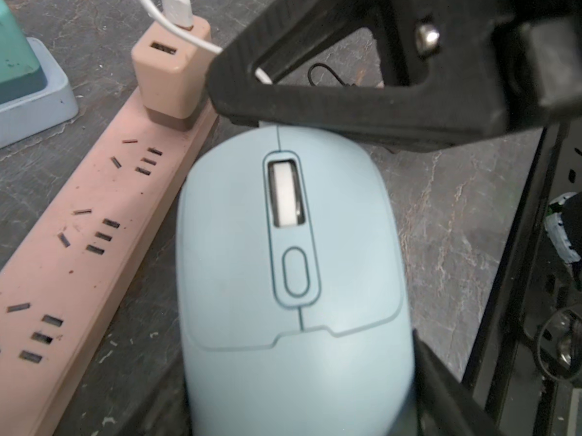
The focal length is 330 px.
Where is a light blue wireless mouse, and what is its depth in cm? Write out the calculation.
Pixel: (292, 297)
Opposite edges: (179, 302), (405, 289)
Size in pixels = √((405 - 179)² + (302 - 289)²) = 226 px
Actual size ≈ 5.1 cm
Distance = focal length · actual size / size in pixels = 330 · 5.1 / 226 = 7.4 cm
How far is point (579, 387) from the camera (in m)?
0.202
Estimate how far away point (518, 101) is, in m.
0.071
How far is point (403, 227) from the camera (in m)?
0.232
